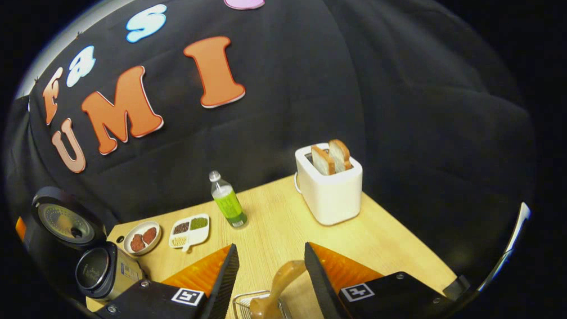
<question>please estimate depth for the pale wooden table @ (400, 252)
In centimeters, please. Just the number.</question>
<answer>28.4</answer>
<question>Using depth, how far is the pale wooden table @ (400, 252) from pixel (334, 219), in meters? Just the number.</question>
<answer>0.198</answer>
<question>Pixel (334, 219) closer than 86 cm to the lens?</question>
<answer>yes</answer>
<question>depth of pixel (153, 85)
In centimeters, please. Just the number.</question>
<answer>47.6</answer>
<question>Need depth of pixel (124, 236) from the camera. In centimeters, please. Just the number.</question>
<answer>50.1</answer>
